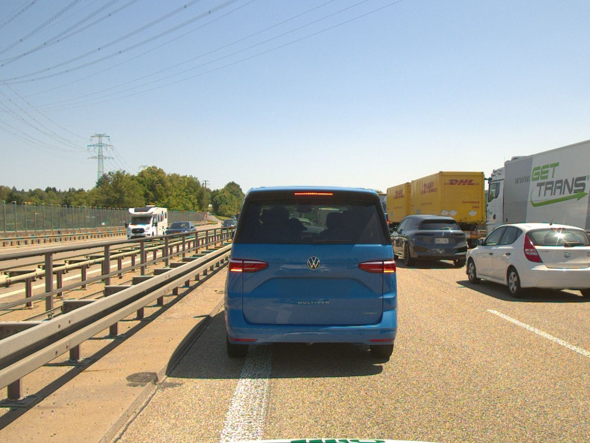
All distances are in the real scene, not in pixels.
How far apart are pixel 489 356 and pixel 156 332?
4.14 meters

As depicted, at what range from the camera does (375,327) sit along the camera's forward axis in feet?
19.7

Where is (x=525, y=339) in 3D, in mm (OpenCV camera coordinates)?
(3037, 1479, 7792)

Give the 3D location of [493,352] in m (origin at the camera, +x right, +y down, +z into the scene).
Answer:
(2.36, 1.48, 7.04)

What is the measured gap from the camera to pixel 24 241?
5093 cm

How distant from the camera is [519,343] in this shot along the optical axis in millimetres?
7559

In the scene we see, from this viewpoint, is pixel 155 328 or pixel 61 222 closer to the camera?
pixel 155 328

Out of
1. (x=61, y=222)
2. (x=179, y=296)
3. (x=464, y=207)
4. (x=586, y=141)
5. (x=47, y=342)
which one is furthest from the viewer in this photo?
(x=61, y=222)

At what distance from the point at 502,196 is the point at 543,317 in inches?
547

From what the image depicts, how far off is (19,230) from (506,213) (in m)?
44.3

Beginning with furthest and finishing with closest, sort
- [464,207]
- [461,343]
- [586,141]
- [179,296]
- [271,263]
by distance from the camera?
[464,207] → [586,141] → [179,296] → [461,343] → [271,263]

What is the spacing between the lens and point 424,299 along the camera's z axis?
1165 cm

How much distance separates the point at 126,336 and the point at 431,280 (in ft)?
32.1

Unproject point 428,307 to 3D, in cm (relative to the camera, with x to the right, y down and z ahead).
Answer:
(239, 146, 1062)

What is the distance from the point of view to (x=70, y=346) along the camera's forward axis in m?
4.83

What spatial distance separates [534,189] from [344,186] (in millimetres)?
15029

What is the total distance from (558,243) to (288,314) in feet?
26.3

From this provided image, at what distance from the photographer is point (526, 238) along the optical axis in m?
12.2

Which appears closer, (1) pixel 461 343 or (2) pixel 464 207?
(1) pixel 461 343

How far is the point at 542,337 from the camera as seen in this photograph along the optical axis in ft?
26.0

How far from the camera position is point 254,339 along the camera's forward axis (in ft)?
19.7

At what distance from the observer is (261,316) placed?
6.04 metres

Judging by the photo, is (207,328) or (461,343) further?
(207,328)
